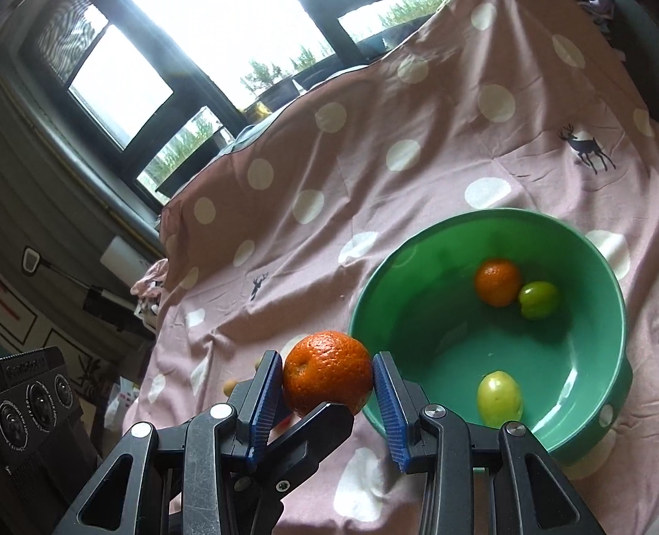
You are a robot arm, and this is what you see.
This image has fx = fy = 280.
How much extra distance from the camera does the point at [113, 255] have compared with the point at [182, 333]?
44.6cm.

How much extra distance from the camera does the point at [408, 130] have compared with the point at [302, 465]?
37.6cm.

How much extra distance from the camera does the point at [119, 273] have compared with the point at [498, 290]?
83.6cm.

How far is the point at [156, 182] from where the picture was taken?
128.3cm.

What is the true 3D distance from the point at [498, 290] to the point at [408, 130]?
36.2cm.

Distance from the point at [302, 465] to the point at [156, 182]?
162.5cm.

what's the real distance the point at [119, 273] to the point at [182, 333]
83.4cm.

